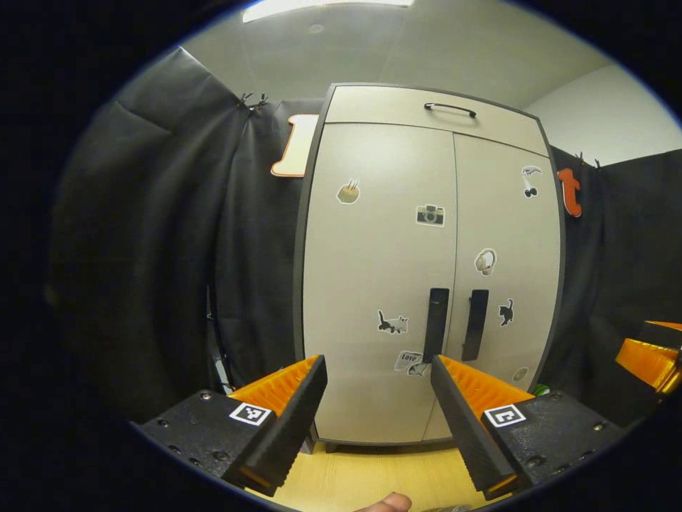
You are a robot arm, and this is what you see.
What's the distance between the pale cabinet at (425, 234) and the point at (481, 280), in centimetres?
12.7 cm
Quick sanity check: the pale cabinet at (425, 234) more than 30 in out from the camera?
no
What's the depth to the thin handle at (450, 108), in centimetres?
33.6 cm
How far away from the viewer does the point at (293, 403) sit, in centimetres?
8.7 cm
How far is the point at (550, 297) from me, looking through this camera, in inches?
11.3 in
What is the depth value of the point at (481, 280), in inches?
12.3 in
